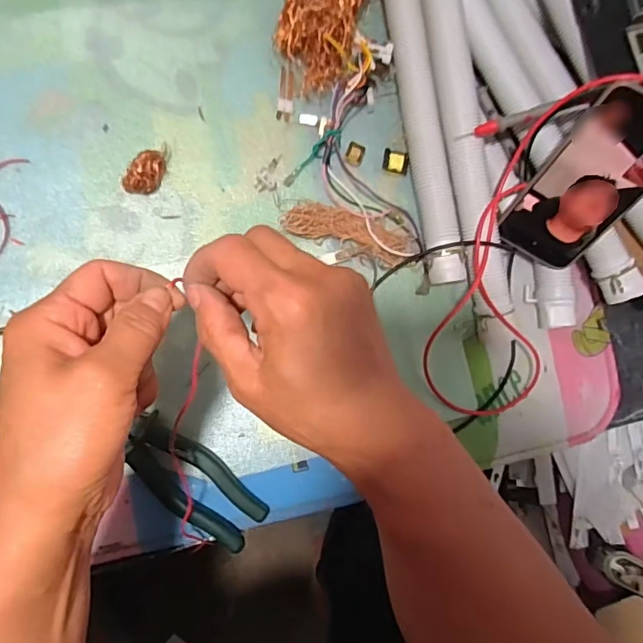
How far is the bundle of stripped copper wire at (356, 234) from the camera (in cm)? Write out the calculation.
Edges: (290, 209), (412, 252)
Actual size ≈ 11.7 cm
Size in the image = √((412 - 290)² + (252 - 209)²) = 129 px
Focal length ≈ 510 px
Distance = focal length × actual size / size in the image = 510 × 11.7 / 129 = 46.3 cm
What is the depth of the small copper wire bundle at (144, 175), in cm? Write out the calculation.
Edges: (123, 173), (165, 173)
Actual size ≈ 3.7 cm
Size in the image = 165 - 123 = 42 px
Distance = focal length × actual size / size in the image = 510 × 3.7 / 42 = 44.9 cm
